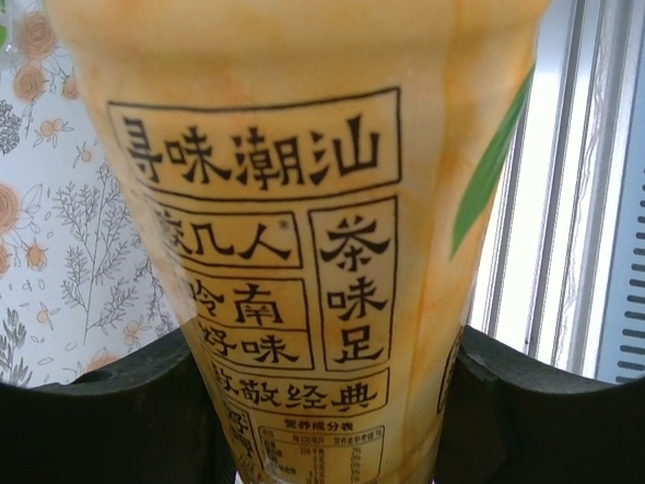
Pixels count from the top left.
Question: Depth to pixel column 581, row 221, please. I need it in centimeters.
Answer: 29.6 cm

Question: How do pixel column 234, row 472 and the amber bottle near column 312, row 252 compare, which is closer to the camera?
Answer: the amber bottle near column 312, row 252

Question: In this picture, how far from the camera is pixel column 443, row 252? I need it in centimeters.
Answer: 6.3 cm

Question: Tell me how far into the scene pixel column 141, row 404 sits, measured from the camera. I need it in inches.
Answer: 2.7 in

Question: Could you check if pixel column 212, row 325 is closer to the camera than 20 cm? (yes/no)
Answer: yes

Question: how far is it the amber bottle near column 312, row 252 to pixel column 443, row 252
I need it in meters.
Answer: 0.020 m

